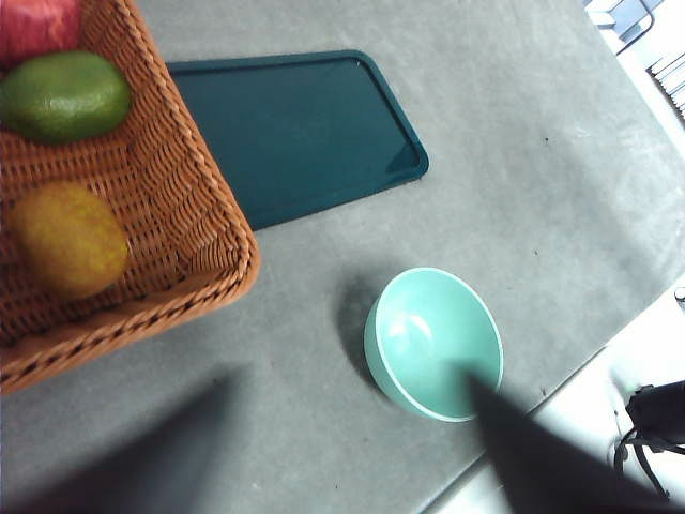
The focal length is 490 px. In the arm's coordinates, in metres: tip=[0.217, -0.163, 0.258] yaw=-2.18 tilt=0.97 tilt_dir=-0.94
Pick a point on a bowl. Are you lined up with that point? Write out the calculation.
Bowl: pixel (434, 343)
Where the gripper would land if lowered vertically: (192, 481)
Offset right in the image ≈ 0.187 m
Offset up in the image ≈ 0.116 m
Image right, in the arm's axes = (cos(yaw), sin(yaw)) = (cos(-2.18), sin(-2.18)) = (-0.572, -0.820)
Image up, in the arm's axes = (-sin(yaw), cos(yaw)) = (0.820, -0.572)
Move = offset right · image right + offset up · image up = 0.187 · (-0.572, -0.820) + 0.116 · (0.820, -0.572) = (-0.012, -0.220) m
Goal = tip + move = (0.217, -0.163) + (-0.012, -0.220) = (0.205, -0.383) m
Distance to move = √((-0.012)² + (-0.220)²) = 0.220 m
Lined up (within 0.02 m)? 0.220 ≥ 0.02, so no
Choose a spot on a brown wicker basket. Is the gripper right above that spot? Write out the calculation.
Brown wicker basket: pixel (202, 202)
Where the gripper would land if lowered vertically: (192, 481)
Offset right in the image ≈ -0.029 m, after correcting for the viewing angle (in raw pixels, the point is right of the landing spot)
Offset up in the image ≈ 0.164 m
Image right, in the arm's axes = (cos(yaw), sin(yaw)) = (cos(-2.18), sin(-2.18)) = (-0.572, -0.820)
Image up, in the arm's axes = (-sin(yaw), cos(yaw)) = (0.820, -0.572)
Move = offset right · image right + offset up · image up = -0.029 · (-0.572, -0.820) + 0.164 · (0.820, -0.572) = (0.151, -0.070) m
Goal = tip + move = (0.217, -0.163) + (0.151, -0.070) = (0.368, -0.233) m
Distance to move = √(0.151² + (-0.070)²) = 0.166 m
Lined up (within 0.02 m)? 0.166 ≥ 0.02, so no
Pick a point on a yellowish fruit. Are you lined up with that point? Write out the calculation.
Yellowish fruit: pixel (67, 237)
Where the gripper would land if lowered vertically: (192, 481)
Offset right in the image ≈ -0.097 m
Offset up in the image ≈ 0.115 m
Image right, in the arm's axes = (cos(yaw), sin(yaw)) = (cos(-2.18), sin(-2.18)) = (-0.572, -0.820)
Image up, in the arm's axes = (-sin(yaw), cos(yaw)) = (0.820, -0.572)
Move = offset right · image right + offset up · image up = -0.097 · (-0.572, -0.820) + 0.115 · (0.820, -0.572) = (0.150, 0.014) m
Goal = tip + move = (0.217, -0.163) + (0.150, 0.014) = (0.367, -0.149) m
Distance to move = √(0.150² + 0.014²) = 0.151 m
Lined up (within 0.02 m)? 0.151 ≥ 0.02, so no
